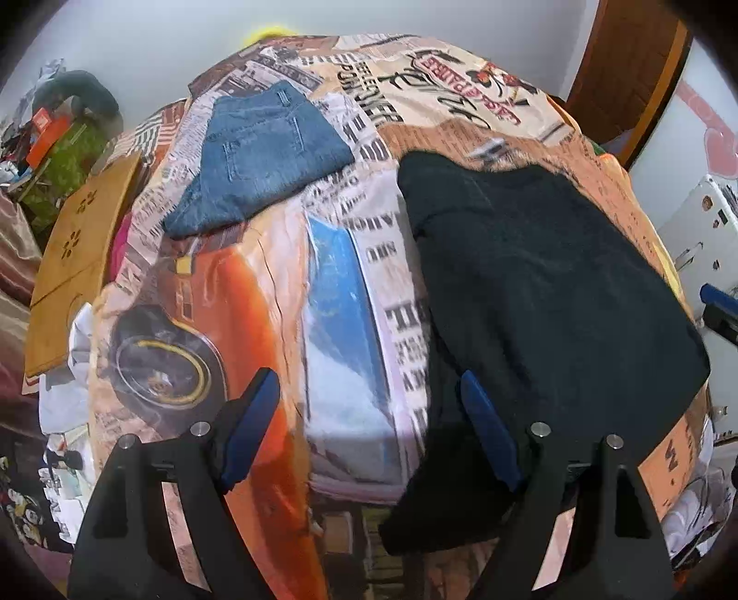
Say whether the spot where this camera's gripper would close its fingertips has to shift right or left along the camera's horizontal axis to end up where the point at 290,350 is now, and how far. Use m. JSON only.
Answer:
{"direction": "left", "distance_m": 0.056}

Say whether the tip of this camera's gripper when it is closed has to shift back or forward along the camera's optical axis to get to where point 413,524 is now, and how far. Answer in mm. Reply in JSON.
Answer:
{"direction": "back", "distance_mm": 29}

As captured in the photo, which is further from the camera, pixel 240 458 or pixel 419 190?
pixel 419 190

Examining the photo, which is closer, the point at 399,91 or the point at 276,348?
the point at 276,348

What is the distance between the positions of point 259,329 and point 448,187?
0.18 metres

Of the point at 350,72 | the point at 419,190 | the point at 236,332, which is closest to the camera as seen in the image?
the point at 419,190

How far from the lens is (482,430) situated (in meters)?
0.09

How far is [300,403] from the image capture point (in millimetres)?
160

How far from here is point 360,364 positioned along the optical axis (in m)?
0.16

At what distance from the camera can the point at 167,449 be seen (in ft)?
0.19

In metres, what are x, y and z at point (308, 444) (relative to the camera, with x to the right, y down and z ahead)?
(-0.035, 0.084, 0.144)

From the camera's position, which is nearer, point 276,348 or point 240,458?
point 240,458

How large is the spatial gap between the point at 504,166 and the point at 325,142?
0.22m

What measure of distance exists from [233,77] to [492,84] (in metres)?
0.55

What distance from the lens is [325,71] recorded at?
42.9 centimetres

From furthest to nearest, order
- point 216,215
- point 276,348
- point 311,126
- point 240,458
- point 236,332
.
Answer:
point 311,126 > point 216,215 > point 236,332 > point 276,348 > point 240,458

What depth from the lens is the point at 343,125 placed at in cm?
34.7

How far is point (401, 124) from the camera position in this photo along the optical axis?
310mm

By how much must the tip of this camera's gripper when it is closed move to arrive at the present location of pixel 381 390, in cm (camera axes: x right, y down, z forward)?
(0.6, 1.6, 1.8)

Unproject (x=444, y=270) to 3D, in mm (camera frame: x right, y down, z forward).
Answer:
(41, -15, 153)

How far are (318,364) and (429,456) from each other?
85mm

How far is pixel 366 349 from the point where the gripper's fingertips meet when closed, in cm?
3.4

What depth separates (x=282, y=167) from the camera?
305mm

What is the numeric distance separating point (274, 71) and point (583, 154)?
0.62 m

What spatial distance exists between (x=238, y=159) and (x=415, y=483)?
0.41m

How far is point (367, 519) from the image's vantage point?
0.367 ft

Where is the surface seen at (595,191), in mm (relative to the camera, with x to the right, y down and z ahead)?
(344, -161, 308)
